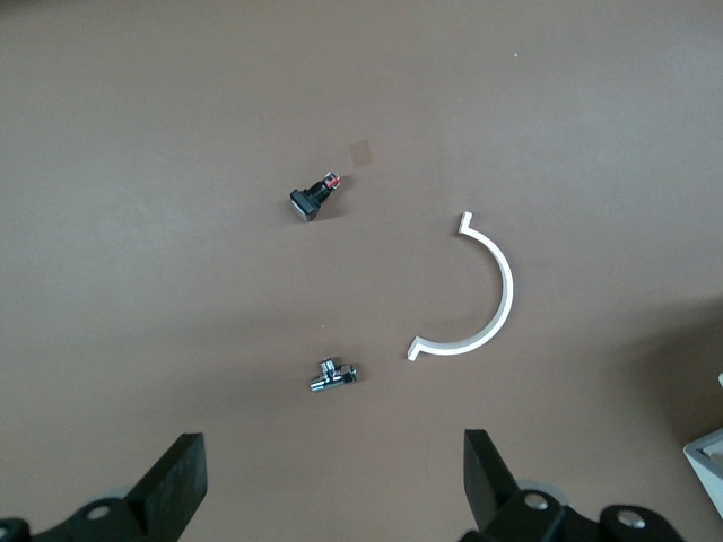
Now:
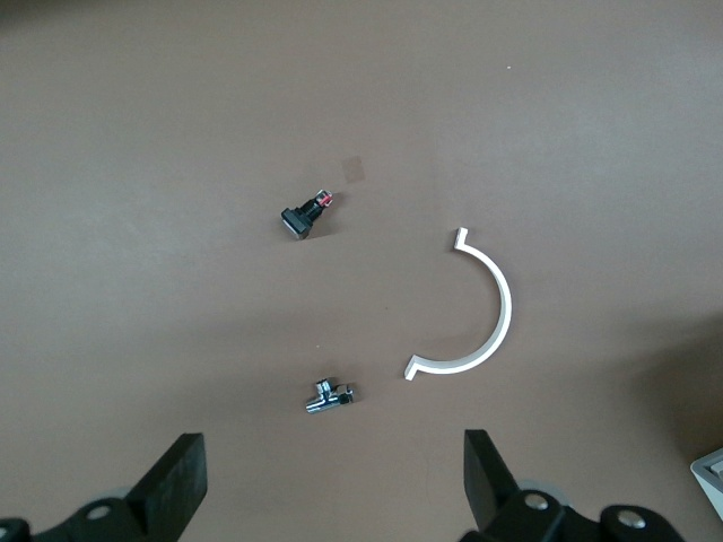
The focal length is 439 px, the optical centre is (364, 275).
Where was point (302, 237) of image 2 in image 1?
[309, 219]
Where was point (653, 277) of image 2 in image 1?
[652, 263]
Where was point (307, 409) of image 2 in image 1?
[312, 387]
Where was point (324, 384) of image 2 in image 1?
[328, 363]
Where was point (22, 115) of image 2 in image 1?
[34, 94]
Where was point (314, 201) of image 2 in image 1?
[322, 183]
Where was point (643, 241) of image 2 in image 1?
[643, 228]
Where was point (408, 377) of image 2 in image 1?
[410, 358]
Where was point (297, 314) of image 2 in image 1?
[303, 294]
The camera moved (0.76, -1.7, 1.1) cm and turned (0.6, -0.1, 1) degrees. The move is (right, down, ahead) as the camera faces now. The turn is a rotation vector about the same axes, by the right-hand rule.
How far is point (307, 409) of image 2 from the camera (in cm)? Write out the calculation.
In image 1: (312, 387)
Lens distortion: small
With the camera's turn undone = (312, 387) rotated by (-0.6, 0.1, -1) degrees = (315, 393)
Disparity in y = 393 − 409 = -16 px
Pixels from centre = 393 − 275 = 118 px
Depth = (focal length × move down − pixels from centre × move ahead) / disparity = (439 × (-1.7) − 118 × 1.1) / (-16) = (-746.3 − 129.8) / (-16) = -876.1 / (-16) = 54.8 cm
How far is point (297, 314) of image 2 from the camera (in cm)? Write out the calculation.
In image 1: (303, 294)
Lens distortion: small
With the camera's turn undone = (303, 294) rotated by (-0.6, 0.1, -1) degrees = (304, 300)
Disparity in y = 300 − 314 = -14 px
Pixels from centre = 300 − 275 = 25 px
Depth = (focal length × move down − pixels from centre × move ahead) / disparity = (439 × (-1.7) − 25 × 1.1) / (-14) = (-746.3 − 27.5) / (-14) = -773.8 / (-14) = 55.3 cm
